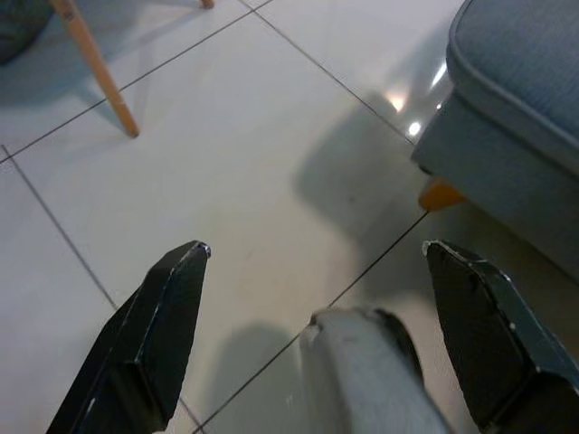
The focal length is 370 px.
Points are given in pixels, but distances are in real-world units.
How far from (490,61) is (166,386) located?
337mm

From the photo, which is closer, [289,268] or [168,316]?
[168,316]

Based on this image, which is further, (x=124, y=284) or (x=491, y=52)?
(x=124, y=284)

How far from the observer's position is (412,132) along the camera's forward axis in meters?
0.71

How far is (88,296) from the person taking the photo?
0.58 metres

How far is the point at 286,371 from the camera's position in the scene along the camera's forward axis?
545mm

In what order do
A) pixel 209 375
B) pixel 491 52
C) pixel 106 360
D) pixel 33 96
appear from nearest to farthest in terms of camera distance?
pixel 106 360, pixel 491 52, pixel 209 375, pixel 33 96

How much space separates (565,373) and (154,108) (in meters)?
0.75

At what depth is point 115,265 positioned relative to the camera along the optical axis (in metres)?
0.59

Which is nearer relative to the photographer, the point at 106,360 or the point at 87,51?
the point at 106,360

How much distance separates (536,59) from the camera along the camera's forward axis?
288 mm

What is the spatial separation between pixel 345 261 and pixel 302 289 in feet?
0.28

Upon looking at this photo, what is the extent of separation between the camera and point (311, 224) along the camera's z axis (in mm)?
633

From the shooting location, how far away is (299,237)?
62.3 centimetres

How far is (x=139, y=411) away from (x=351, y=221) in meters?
0.58

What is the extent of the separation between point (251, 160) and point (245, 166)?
1.6 centimetres

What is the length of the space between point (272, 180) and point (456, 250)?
573mm

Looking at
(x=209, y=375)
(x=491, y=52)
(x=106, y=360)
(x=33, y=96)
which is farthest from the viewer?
(x=33, y=96)

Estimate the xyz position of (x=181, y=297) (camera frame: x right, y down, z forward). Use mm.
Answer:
(-26, 19, 88)

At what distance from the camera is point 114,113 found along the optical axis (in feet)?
2.31

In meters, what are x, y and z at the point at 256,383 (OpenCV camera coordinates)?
(-0.050, 0.243, 0.536)

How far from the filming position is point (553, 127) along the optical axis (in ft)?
0.95

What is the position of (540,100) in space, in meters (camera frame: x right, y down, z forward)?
(0.194, -0.090, 0.288)
